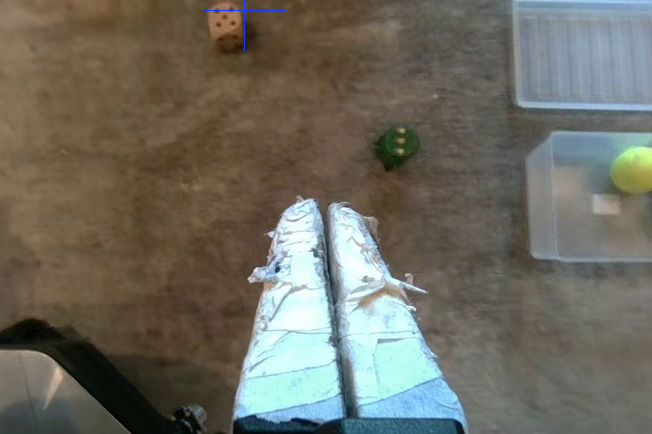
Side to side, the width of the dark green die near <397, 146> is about 0.06m.
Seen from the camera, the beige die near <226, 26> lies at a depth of 0.64m.
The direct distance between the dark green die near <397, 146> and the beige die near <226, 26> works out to 0.31m.
